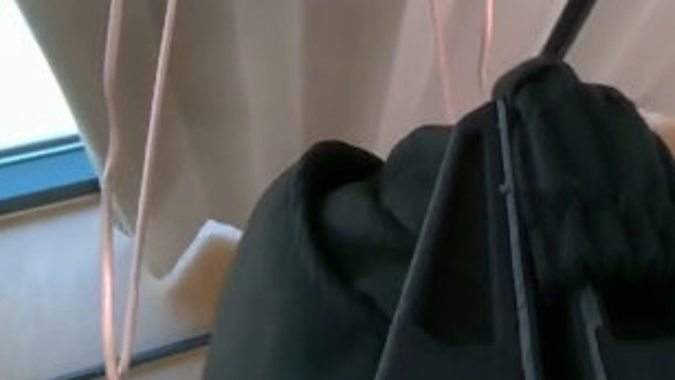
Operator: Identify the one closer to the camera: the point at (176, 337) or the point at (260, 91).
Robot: the point at (260, 91)
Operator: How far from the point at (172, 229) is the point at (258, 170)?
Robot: about 0.21 m
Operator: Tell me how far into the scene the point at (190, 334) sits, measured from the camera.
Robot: about 1.30 m
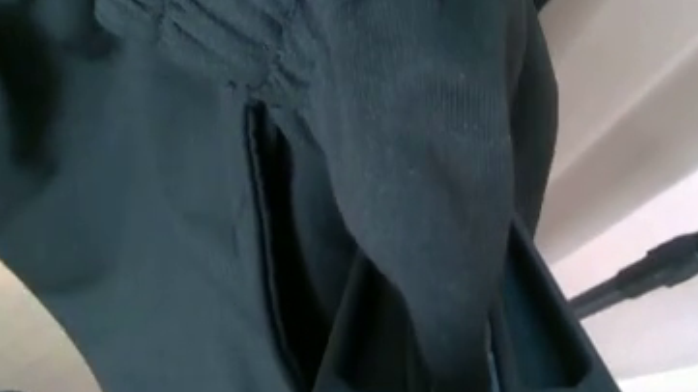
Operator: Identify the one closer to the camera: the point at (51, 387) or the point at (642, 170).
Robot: the point at (642, 170)
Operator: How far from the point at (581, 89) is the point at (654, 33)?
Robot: about 0.12 m
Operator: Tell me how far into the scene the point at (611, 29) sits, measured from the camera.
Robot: about 0.69 m
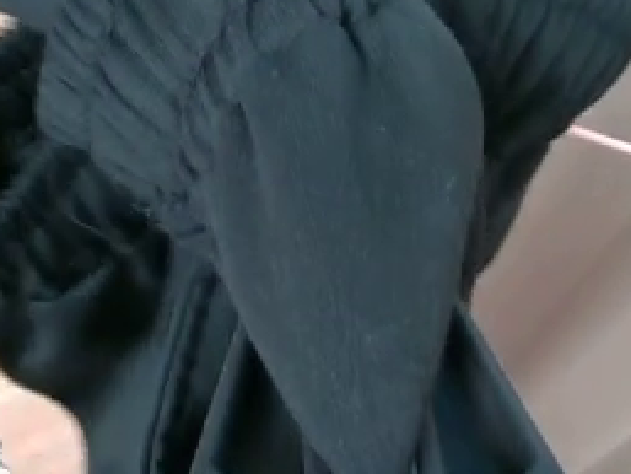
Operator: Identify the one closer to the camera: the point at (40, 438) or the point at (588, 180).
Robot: the point at (588, 180)
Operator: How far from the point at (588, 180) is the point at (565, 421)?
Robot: about 0.33 m
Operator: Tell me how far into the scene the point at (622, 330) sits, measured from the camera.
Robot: about 0.86 m
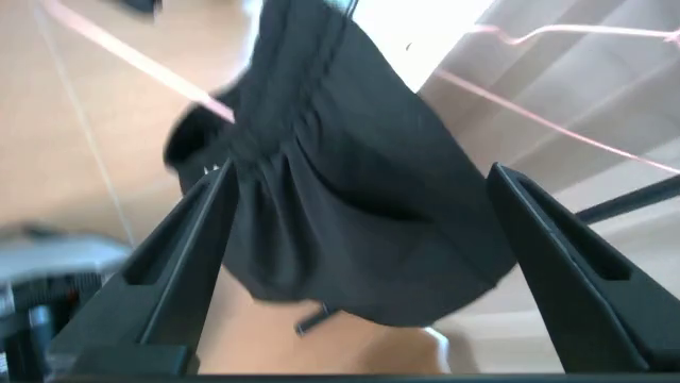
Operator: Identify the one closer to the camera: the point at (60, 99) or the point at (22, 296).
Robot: the point at (22, 296)
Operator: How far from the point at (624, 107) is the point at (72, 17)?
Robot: about 1.74 m
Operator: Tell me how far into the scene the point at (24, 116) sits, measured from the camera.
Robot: about 1.09 m
